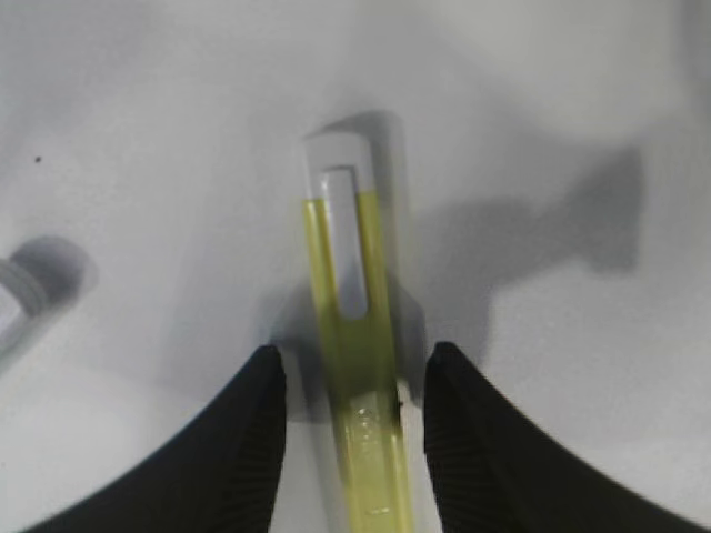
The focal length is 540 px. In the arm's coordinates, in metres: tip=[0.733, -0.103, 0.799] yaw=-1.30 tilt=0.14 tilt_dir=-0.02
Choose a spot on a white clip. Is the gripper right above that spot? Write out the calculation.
White clip: pixel (353, 255)
Spot straight below the gripper: (352, 359)
Error right in the picture ≈ -0.001 m
Error up in the picture ≈ 0.026 m
Picture right, in the arm's axes = (cos(yaw), sin(yaw)) = (cos(-1.30), sin(-1.30)) = (0.267, -0.964)
Picture up, in the arm's axes = (-sin(yaw), cos(yaw)) = (0.964, 0.267)
Move = error right × picture right + error up × picture up = -0.001 × (0.267, -0.964) + 0.026 × (0.964, 0.267) = (0.025, 0.008) m
Target = tip + move = (0.733, -0.103) + (0.025, 0.008) = (0.758, -0.095) m
Length of the move = √(0.025² + 0.008²) = 0.026 m
Lined up (within 0.02 m)? 0.026 ≥ 0.02, so no
